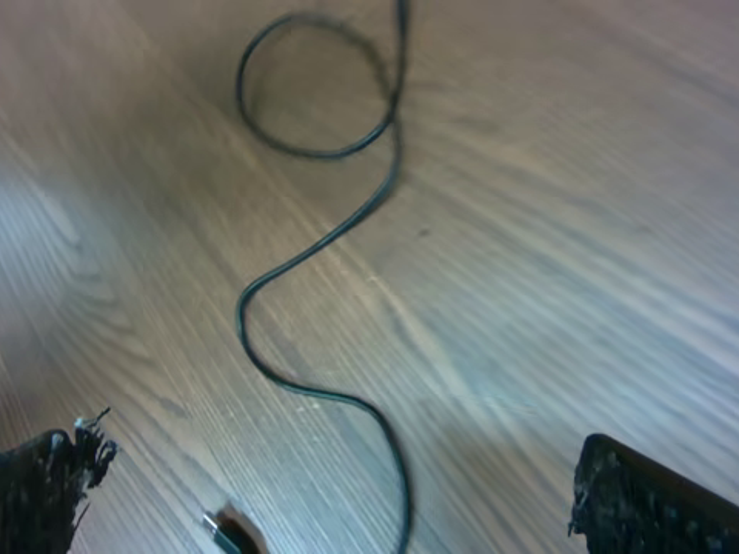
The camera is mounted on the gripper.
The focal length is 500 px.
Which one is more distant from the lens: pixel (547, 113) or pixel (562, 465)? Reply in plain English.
I'd go with pixel (547, 113).
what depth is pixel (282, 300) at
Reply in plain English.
Depth: 339 mm.
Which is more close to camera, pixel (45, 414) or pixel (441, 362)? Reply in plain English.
Closer: pixel (441, 362)
